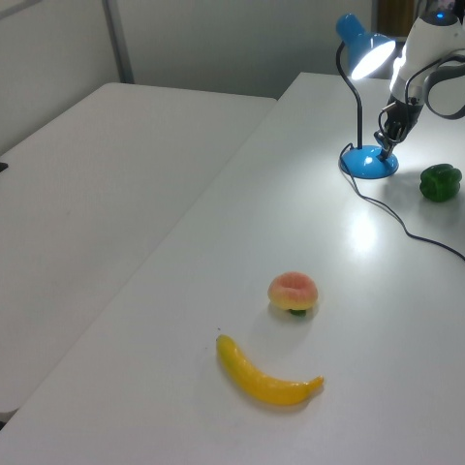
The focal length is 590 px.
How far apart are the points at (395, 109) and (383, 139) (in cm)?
7.1
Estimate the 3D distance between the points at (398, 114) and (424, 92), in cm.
15.2
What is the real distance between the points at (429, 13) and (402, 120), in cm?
22.7
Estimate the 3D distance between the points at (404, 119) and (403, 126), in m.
0.058
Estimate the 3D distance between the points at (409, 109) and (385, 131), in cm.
7.4
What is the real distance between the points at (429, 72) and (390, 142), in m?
0.212
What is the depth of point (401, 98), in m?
1.211
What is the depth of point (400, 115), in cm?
124.8
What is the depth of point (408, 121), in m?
1.258
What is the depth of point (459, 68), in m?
1.042
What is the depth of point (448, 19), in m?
1.098
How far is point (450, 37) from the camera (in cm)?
110.1
